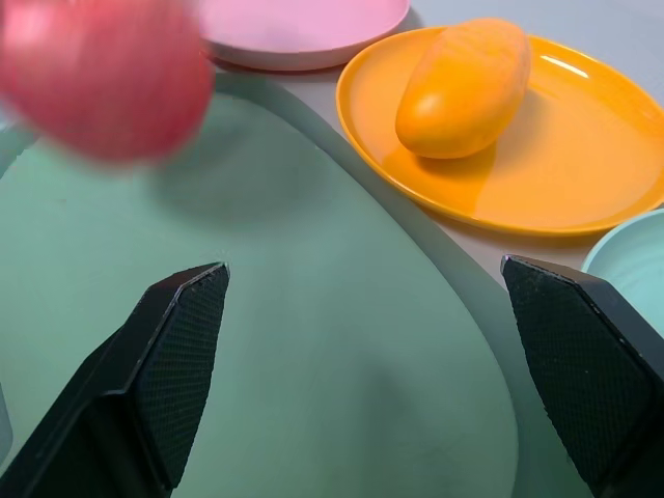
what is distance of the point at (533,331) to the camera
(Unit: cm) Roughly is fine.
9 cm
Report the depth value at the point at (580,396). (Unit: cm) Roughly is fine.
7 cm
What depth does the camera see the point at (250,186) at (cm)? Roughly is fine.
22 cm
camera to the point at (298,111) distance pls
(Unit: cm) Roughly is fine.
26 cm
